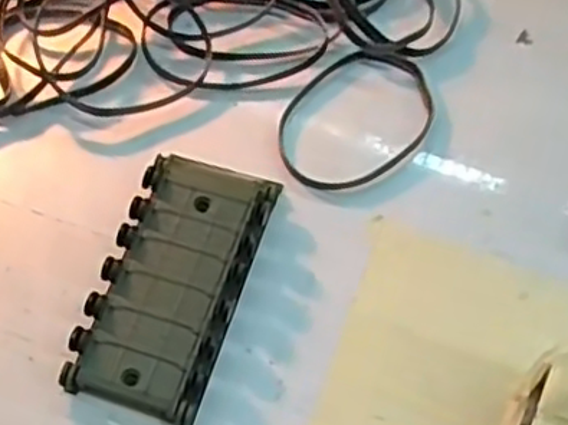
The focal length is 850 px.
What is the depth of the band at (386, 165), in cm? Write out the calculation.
Opposite edges: (279, 119), (434, 119)
Physical span ≈ 5.7 cm
Apparent span = 434 − 279 = 155 px
Depth = focal length × physical span / apparent span = 850 × 5.7 / 155 = 31.3 cm
